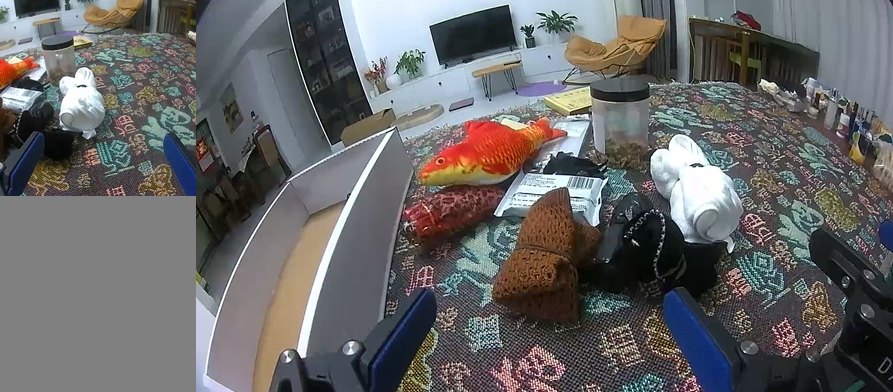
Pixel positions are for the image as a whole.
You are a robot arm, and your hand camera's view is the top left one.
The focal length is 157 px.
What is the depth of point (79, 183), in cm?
20.5
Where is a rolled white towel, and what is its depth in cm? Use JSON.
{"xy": [83, 99], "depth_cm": 26.3}
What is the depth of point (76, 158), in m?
0.244
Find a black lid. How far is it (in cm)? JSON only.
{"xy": [57, 43], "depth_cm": 36.1}
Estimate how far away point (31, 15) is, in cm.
260.2
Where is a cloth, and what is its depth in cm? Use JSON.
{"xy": [168, 105], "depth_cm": 34.1}
